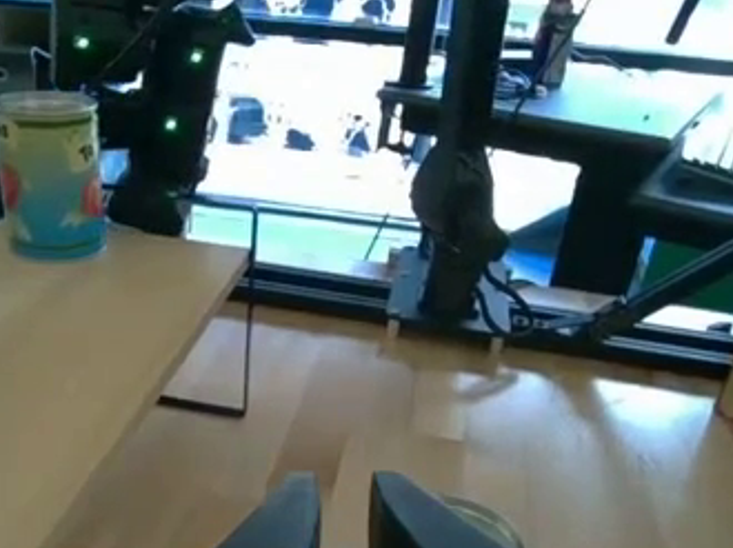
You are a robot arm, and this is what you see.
Measured along its longest side, the can @ <41, 120> is about 105 mm.
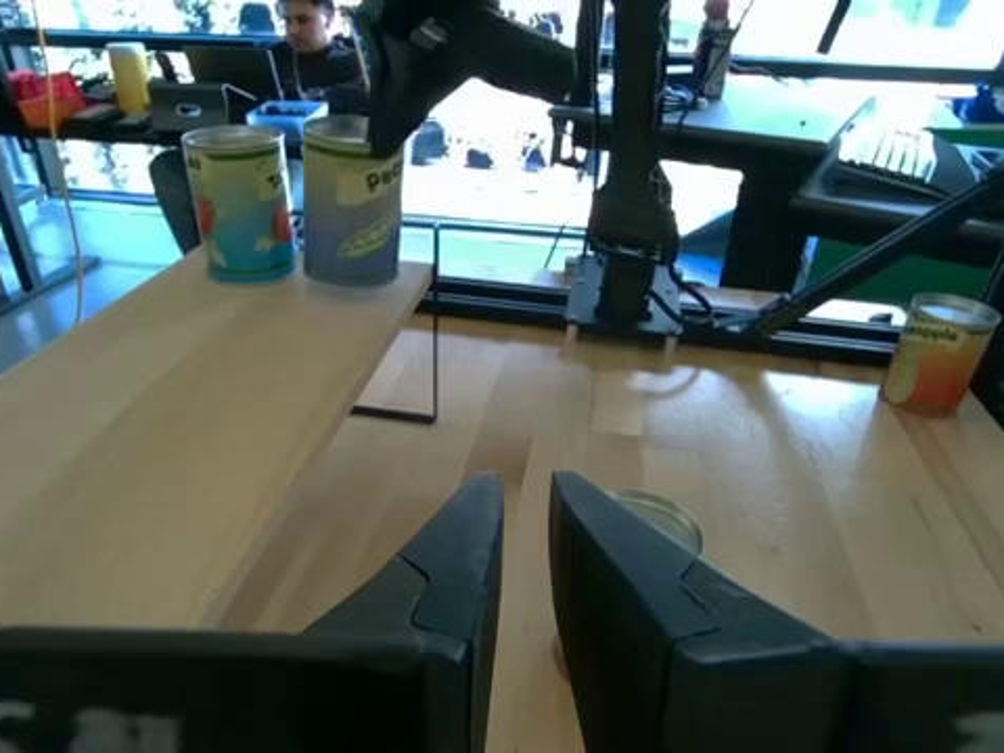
Measured along its longest side, the orange-labelled can @ <952, 323> is about 109 mm.
